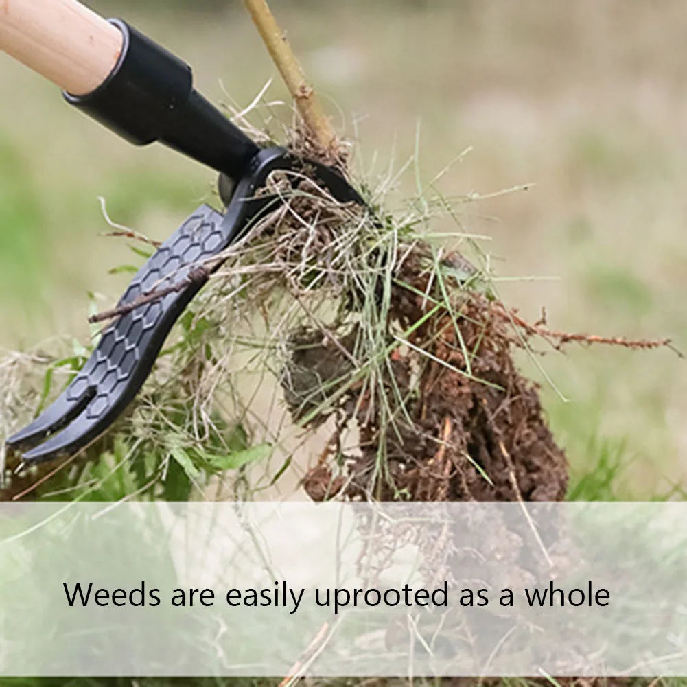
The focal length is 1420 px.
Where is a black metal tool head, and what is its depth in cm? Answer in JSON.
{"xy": [157, 312], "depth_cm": 48.5}
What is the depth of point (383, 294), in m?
0.503
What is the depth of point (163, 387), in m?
0.536
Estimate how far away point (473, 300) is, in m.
0.505
